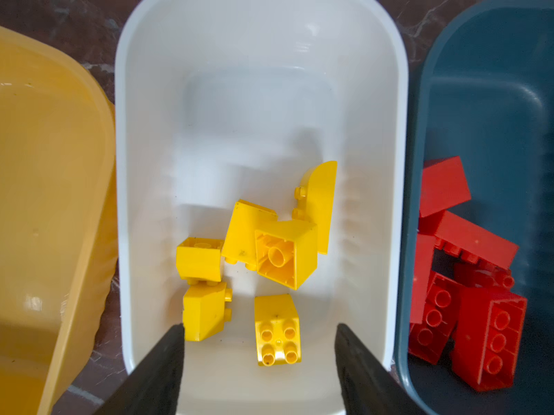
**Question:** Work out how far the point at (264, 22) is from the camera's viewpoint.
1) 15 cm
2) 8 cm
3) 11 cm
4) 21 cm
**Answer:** 1

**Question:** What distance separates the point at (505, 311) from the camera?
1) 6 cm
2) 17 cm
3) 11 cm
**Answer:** 2

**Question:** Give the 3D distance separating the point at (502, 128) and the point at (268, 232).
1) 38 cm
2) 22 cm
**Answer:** 2

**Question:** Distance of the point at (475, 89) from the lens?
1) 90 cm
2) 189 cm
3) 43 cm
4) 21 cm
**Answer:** 4

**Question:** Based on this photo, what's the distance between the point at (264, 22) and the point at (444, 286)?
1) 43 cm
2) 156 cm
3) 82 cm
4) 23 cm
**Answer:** 4

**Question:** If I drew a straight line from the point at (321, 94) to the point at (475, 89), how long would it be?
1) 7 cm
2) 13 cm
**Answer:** 2

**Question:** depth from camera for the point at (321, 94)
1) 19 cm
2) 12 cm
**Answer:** 1

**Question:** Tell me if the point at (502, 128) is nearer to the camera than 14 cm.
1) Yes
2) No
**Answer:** 2

